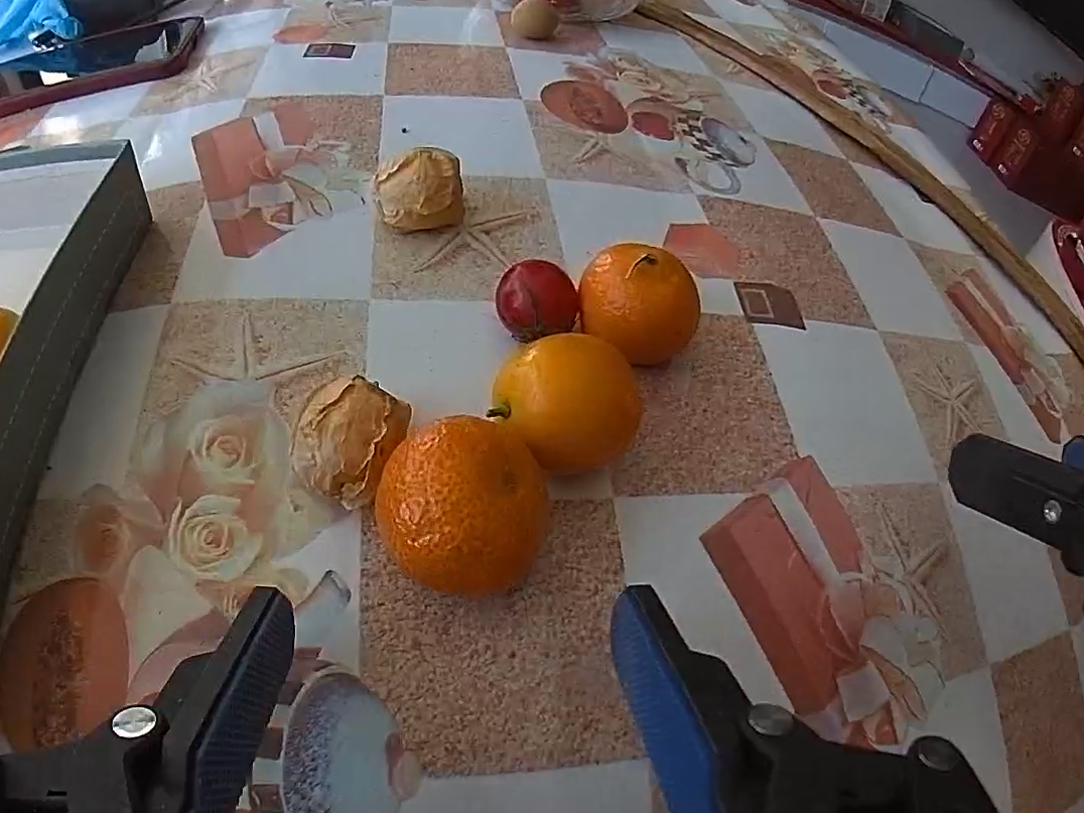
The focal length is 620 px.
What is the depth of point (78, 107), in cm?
24.8
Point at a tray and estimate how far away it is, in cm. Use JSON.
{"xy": [53, 225], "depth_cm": 19.3}
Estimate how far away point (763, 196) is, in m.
0.23
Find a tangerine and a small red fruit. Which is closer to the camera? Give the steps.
Tangerine: pixel (462, 498), depth: about 11.7 cm
Small red fruit: pixel (535, 297), depth: about 16.3 cm
Comparison: 11.7 < 16.3
Answer: tangerine
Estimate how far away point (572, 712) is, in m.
0.13
